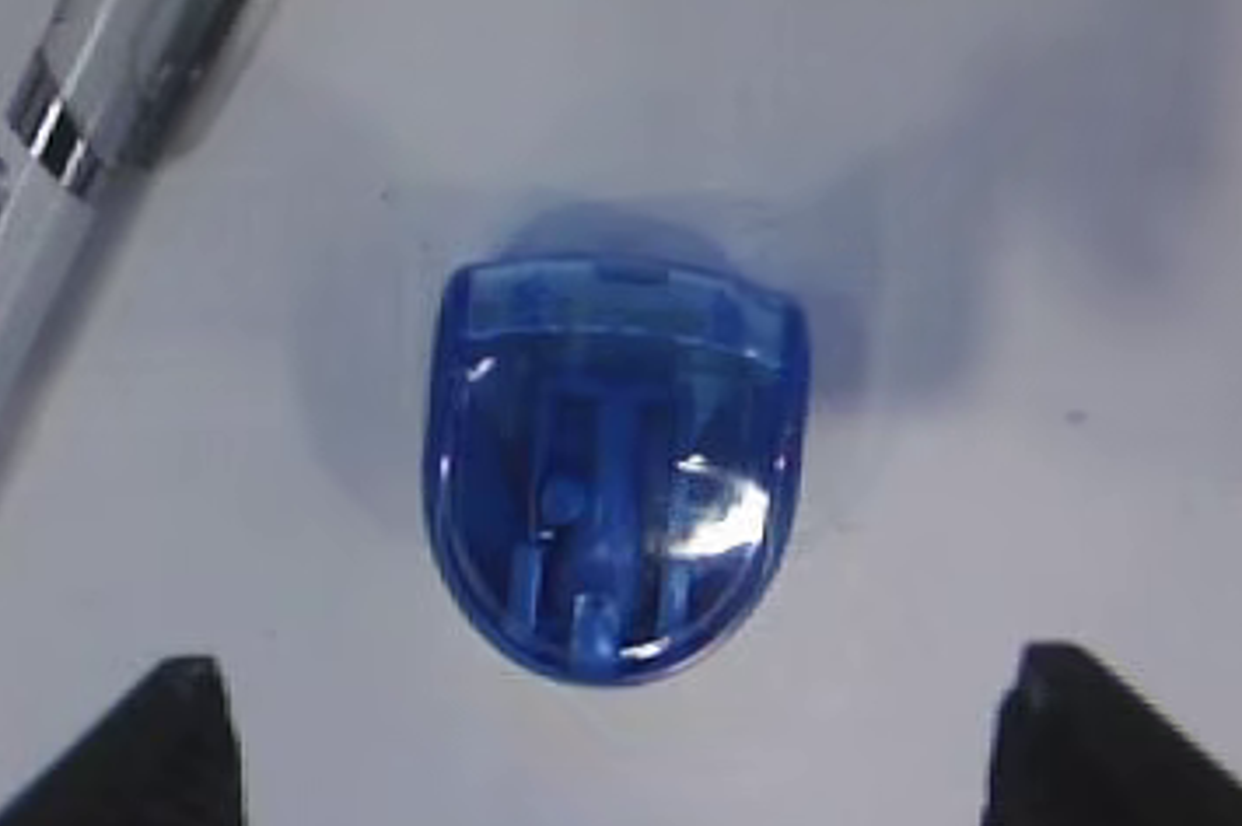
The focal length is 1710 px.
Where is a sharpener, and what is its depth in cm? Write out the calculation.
Location: (614, 463)
Edges: (592, 682), (631, 257)
Span in the image = √((631 - 592)² + (682 - 257)²) = 427 px
Physical span ≈ 4.1 cm
Depth = focal length × physical span / span in the image = 1710 × 4.1 / 427 = 16.4 cm
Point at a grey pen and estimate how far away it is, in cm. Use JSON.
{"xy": [57, 236], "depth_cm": 16.7}
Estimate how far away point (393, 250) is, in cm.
17.6
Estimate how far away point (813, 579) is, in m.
0.18
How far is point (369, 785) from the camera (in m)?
0.19
